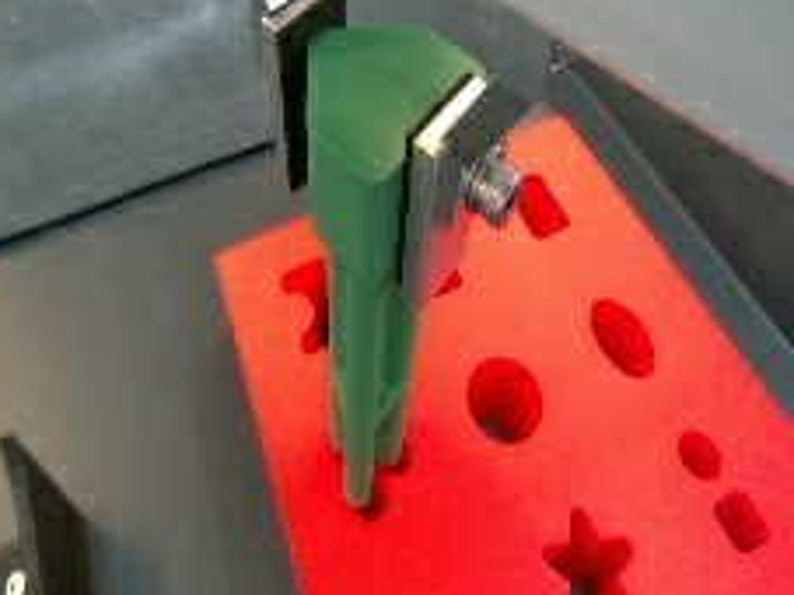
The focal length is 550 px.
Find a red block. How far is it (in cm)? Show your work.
Position in the image: (585, 516)
Opposite edges: (285, 518), (765, 388)
Apparent span = √((765 - 285)² + (518 - 388)²) = 497 px
Real span ≈ 22.9 cm
Depth = focal length × real span / apparent span = 550 × 22.9 / 497 = 25.3 cm
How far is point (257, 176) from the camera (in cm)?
39.5
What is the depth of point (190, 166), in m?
0.39
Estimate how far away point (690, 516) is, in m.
0.23
